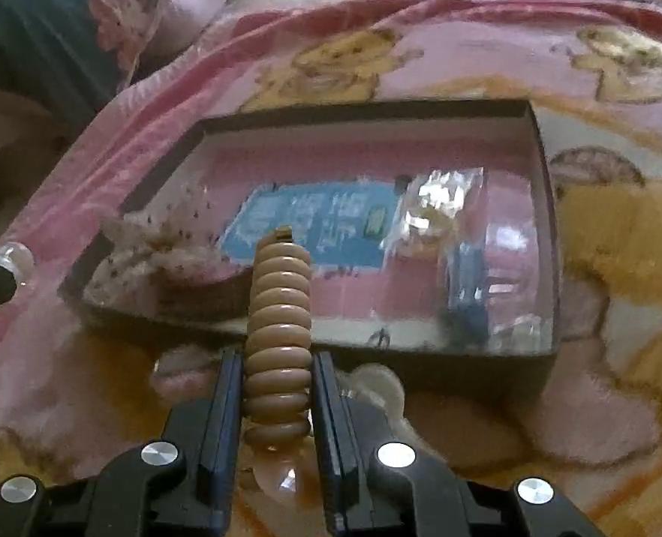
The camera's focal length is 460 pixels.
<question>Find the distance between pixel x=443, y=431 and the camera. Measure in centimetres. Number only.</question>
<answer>20.2</answer>
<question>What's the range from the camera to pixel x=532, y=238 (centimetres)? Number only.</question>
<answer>26.1</answer>
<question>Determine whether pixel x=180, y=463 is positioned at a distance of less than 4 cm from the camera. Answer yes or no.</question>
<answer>No</answer>
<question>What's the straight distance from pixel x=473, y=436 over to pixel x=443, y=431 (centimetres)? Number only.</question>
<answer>1.4</answer>
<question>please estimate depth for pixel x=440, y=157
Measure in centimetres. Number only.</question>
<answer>34.0</answer>
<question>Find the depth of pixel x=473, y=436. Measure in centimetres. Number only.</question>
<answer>19.7</answer>
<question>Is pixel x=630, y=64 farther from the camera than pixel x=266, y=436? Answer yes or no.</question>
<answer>Yes</answer>
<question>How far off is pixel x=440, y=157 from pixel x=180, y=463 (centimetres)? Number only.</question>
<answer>31.2</answer>
